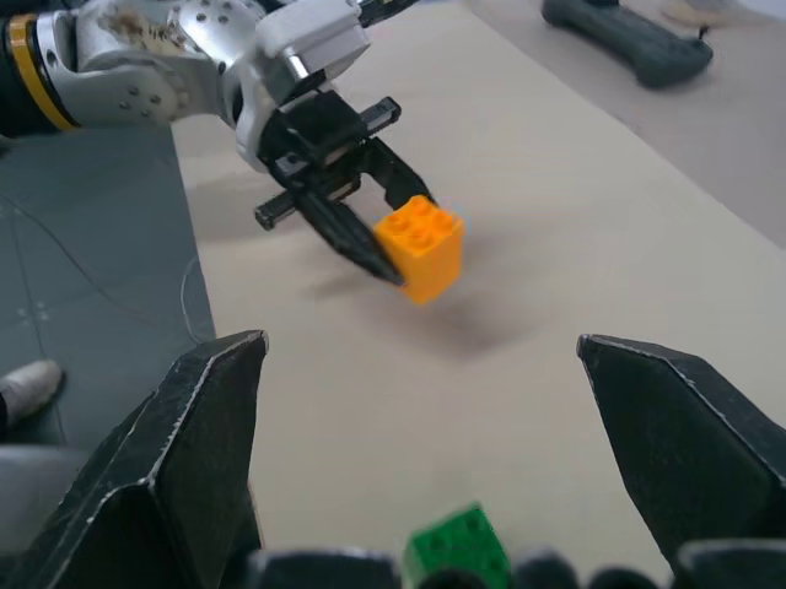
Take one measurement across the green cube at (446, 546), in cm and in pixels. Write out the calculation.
True size ≈ 3.7 cm
Opposite edges: (407, 546), (500, 546)
Size in pixels = 500 - 407 = 93 px
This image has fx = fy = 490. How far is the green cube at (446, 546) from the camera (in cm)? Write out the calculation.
Depth = focal length * true size / size in pixels = 490 * 3.7 / 93 = 19.5 cm
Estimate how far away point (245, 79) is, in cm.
26.2
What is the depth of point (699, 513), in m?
0.068
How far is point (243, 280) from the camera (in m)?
0.309
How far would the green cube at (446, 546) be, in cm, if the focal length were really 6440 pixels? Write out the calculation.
Depth = focal length * true size / size in pixels = 6440 * 3.7 / 93 = 256.2 cm
